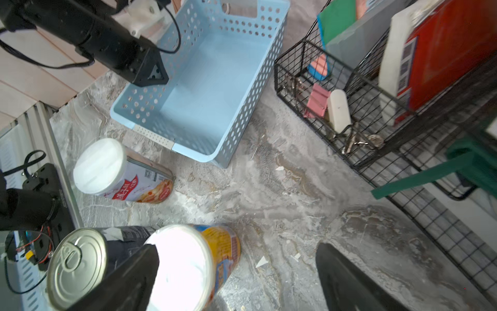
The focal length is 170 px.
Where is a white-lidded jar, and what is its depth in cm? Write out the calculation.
Location: (112, 173)
Edges: (118, 199), (129, 149)
Apparent size = sqrt((129 - 118)^2 + (199 - 149)^2) = 51 px
Actual size ≈ 6.3 cm
Distance from the camera = focal length * actual size / apparent size = 170 * 6.3 / 51 = 21.0 cm
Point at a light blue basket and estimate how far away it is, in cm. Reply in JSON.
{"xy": [194, 113], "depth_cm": 35.8}
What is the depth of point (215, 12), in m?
0.369
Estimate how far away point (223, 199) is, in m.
0.289
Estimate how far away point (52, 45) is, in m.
0.416
